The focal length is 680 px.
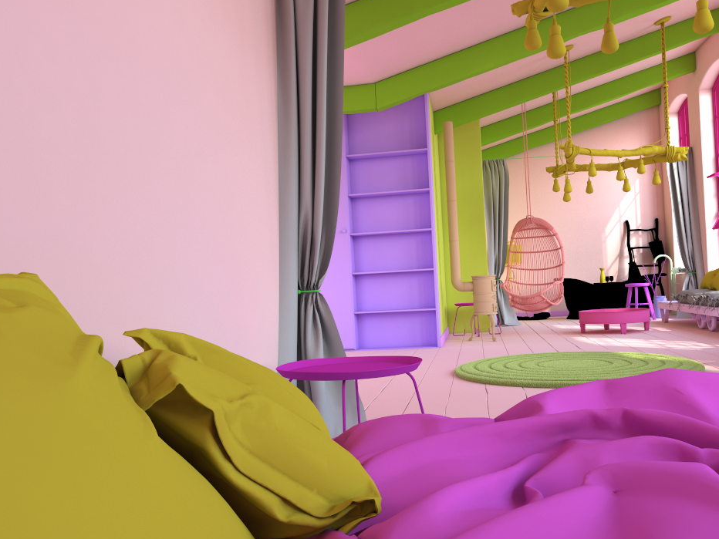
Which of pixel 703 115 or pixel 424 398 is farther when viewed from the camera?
pixel 703 115

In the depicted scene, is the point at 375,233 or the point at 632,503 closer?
the point at 632,503

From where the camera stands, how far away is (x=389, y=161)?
8.37 metres

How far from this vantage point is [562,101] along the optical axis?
11.0 meters

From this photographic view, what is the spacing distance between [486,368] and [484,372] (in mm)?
128

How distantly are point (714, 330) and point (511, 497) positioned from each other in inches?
318

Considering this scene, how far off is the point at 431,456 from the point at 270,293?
1.99 m

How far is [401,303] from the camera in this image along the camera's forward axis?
8.31m

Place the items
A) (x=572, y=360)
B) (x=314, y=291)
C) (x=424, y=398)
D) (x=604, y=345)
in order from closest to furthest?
(x=314, y=291) < (x=424, y=398) < (x=572, y=360) < (x=604, y=345)

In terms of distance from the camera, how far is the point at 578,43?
8295 millimetres

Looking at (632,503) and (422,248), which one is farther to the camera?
(422,248)

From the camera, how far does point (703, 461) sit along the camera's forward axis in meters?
1.31

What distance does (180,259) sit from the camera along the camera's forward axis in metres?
2.32

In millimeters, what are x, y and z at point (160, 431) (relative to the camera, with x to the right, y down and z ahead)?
(-337, 274, 1152)

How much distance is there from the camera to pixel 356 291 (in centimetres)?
841

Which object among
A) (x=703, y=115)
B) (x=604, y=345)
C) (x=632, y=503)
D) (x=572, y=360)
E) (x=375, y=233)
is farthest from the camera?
(x=703, y=115)

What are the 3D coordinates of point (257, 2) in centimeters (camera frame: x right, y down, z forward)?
(-50, -130, 336)

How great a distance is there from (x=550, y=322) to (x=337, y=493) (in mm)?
10698

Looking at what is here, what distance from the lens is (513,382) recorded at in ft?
15.9

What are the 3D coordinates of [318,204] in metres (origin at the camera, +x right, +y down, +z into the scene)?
(-0.21, -0.33, 3.55)

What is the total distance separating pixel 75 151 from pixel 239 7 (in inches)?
63.9

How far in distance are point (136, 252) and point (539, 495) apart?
1348 mm

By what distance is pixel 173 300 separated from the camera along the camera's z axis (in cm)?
224
